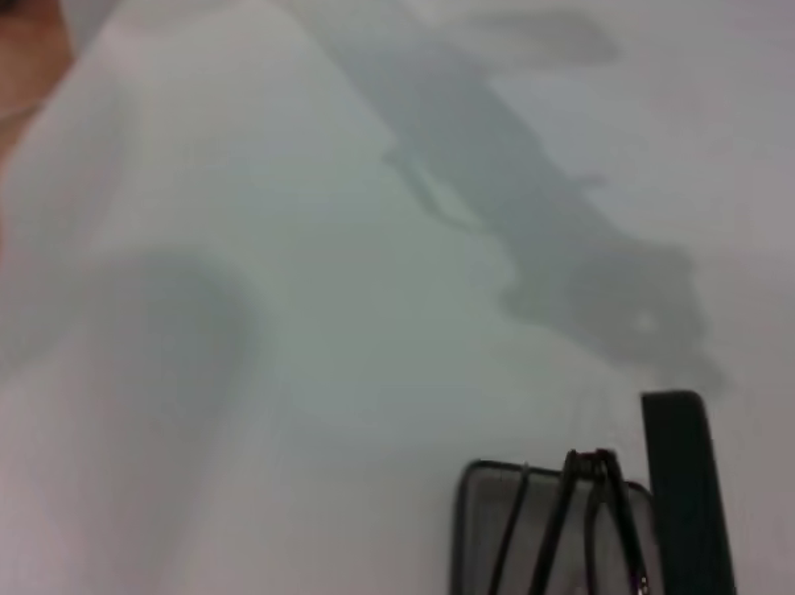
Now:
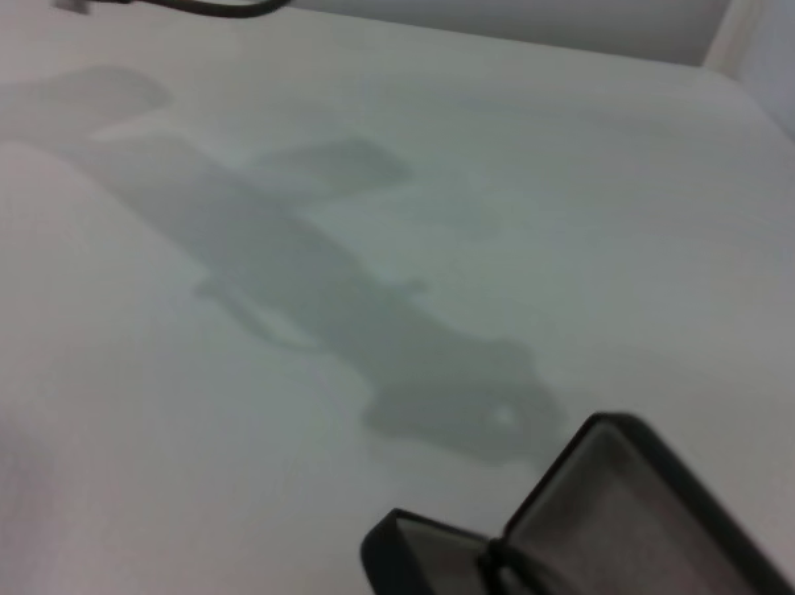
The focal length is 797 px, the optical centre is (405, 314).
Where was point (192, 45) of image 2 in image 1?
out of view
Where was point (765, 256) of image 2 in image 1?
out of view
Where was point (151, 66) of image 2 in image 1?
out of view
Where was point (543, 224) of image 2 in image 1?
[773, 167]
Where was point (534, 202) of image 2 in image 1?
[770, 139]
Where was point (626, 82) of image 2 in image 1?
out of view
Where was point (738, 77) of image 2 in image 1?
out of view
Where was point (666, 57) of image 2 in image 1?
out of view
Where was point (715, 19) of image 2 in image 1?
out of view
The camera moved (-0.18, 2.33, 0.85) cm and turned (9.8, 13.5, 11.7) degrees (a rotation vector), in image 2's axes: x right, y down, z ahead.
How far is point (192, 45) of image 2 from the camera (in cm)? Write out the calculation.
Same point in image 1: out of view, so can't triangulate
Estimated depth: about 53.3 cm
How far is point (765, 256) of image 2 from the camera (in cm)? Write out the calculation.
Same point in image 1: out of view, so can't triangulate
Estimated depth: about 47.7 cm
